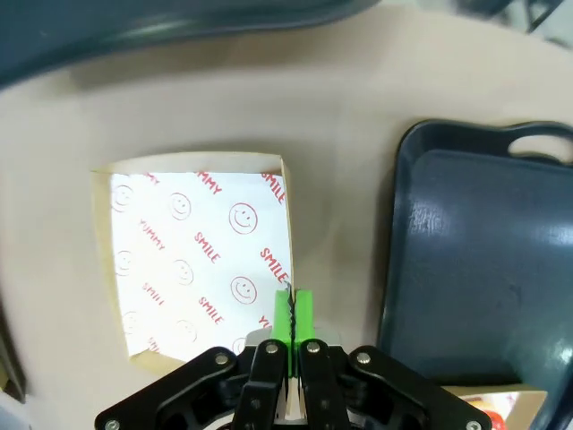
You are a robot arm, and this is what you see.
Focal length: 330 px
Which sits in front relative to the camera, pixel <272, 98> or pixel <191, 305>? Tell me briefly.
Pixel <272, 98>.
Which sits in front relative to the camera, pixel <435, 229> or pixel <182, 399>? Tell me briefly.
Pixel <182, 399>.
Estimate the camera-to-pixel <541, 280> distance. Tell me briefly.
Roughly 233 mm.
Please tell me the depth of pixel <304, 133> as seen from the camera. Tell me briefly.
I'd say 237 mm.
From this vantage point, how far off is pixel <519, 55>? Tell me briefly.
Close to 203 mm.
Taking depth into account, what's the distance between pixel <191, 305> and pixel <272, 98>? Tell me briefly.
Just about 186 mm.
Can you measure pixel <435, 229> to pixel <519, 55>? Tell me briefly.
Around 174 mm, point to point.
